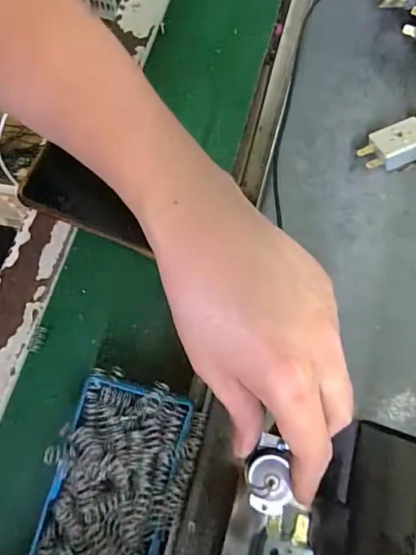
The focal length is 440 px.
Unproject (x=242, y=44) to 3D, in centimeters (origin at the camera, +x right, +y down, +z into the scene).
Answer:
(3.1, -21.3, 37.0)

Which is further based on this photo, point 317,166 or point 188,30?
point 188,30

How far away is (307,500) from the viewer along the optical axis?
0.227 meters

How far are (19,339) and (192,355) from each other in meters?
0.165

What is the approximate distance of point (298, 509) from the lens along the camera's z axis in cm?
26.9

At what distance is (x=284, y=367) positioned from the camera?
0.618ft

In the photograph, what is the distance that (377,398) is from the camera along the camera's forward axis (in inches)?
12.01

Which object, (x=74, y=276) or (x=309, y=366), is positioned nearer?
(x=309, y=366)

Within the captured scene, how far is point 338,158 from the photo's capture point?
0.327m

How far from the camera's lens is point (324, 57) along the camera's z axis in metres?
0.338

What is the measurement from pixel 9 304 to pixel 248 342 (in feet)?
0.683

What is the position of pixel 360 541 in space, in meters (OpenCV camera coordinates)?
(0.082, 0.136, 0.258)

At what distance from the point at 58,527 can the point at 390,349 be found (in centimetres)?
23.2

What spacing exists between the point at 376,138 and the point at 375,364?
0.162 meters

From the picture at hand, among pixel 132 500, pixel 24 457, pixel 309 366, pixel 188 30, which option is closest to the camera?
pixel 309 366

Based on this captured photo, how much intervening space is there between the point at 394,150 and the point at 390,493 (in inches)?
8.32

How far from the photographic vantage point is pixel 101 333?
330 mm

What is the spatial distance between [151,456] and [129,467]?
0.044ft

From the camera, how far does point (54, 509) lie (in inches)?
11.27

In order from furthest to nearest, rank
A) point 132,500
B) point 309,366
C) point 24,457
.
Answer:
point 24,457, point 132,500, point 309,366

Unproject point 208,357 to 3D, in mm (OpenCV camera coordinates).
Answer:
(1, 34, 206)

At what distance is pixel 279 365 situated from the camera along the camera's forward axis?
188mm

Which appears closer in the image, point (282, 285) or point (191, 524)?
point (282, 285)
